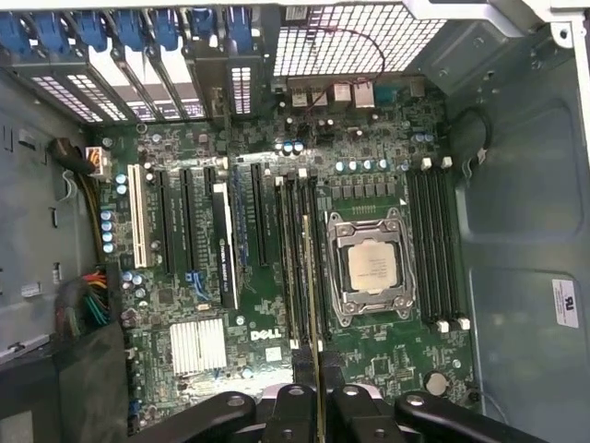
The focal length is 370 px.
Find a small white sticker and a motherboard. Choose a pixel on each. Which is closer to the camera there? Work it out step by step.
Small white sticker: pixel (566, 311), depth ≈ 23.4 cm
Motherboard: pixel (281, 233), depth ≈ 32.5 cm
Compare the depths: 23.4 < 32.5
Closer: small white sticker
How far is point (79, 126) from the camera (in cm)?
29.7
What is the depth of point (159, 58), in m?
0.217
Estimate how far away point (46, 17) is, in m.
0.189
